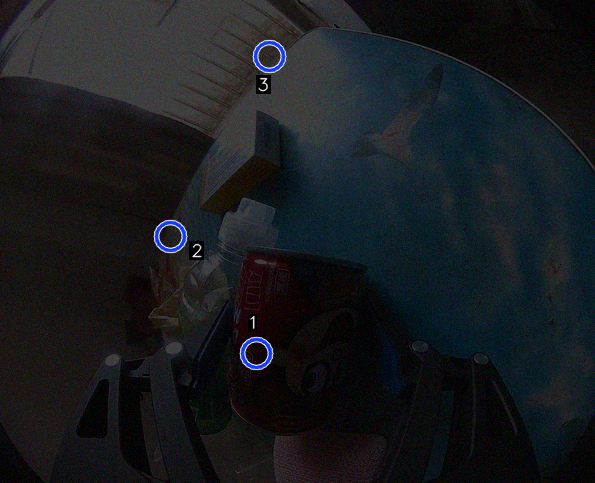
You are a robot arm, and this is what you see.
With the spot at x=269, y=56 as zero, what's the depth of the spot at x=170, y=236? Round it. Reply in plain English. Roughly -1.02 meters.
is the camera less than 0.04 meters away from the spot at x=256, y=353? no
